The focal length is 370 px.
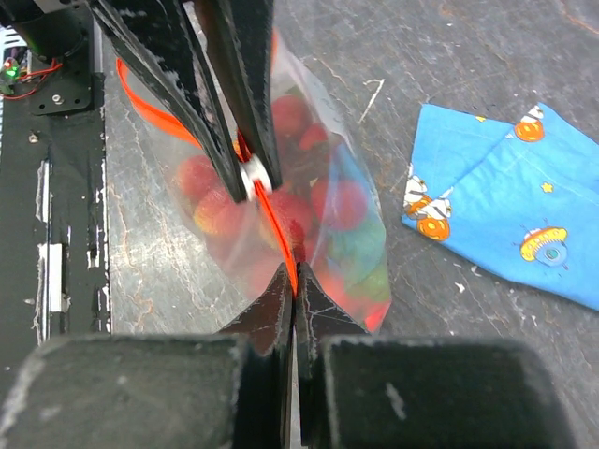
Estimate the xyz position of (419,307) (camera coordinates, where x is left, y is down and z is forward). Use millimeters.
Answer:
(-119, 81, 361)

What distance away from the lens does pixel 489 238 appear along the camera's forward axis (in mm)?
365

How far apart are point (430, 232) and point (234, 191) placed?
0.921 feet

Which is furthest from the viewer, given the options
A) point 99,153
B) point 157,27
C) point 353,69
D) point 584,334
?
point 353,69

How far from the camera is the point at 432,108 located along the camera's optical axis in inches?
16.61

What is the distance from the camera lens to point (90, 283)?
368mm

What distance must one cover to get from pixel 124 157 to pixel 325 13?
12.06 inches

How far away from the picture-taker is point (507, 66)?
44.0 cm

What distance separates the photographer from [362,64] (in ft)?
1.450

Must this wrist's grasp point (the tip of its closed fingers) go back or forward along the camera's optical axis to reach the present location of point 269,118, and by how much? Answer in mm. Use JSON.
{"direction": "back", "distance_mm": 28}

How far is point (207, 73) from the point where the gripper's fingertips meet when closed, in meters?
0.079

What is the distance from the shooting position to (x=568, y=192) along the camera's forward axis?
1.245 ft

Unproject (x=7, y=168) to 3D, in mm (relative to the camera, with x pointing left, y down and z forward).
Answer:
(324, -63, 400)

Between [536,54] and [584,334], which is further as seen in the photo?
[536,54]

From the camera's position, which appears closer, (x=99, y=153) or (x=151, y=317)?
(x=151, y=317)

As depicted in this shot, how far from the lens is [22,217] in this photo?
385 millimetres

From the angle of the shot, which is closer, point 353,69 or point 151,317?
point 151,317

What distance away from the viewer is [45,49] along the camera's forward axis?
41.3 cm

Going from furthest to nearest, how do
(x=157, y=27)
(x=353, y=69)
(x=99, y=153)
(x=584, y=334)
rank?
1. (x=353, y=69)
2. (x=99, y=153)
3. (x=584, y=334)
4. (x=157, y=27)

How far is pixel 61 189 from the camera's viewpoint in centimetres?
39.5

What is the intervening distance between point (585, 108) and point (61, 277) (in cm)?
61.1

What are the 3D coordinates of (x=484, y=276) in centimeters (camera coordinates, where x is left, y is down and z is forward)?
(-18.8, 5.2, 37.0)

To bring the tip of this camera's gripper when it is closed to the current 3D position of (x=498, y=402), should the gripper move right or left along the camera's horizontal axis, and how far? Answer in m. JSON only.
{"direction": "right", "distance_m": 0.019}

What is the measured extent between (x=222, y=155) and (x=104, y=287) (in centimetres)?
31.1

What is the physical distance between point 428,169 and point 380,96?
105mm

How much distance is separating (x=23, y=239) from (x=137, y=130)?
166 mm

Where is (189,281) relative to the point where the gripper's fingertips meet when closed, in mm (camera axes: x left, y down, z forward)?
(109, 39, 220)
